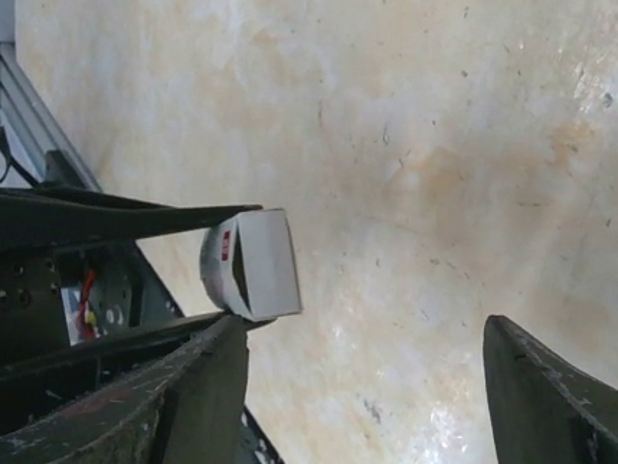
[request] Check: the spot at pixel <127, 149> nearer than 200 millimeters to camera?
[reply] No
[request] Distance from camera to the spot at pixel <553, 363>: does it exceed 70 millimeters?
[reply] Yes
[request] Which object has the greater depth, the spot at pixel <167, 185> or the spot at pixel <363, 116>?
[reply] The spot at pixel <167, 185>
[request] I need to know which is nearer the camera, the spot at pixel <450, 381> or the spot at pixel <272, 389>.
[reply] The spot at pixel <450, 381>
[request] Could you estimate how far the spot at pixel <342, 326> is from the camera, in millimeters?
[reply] ~253 millimeters
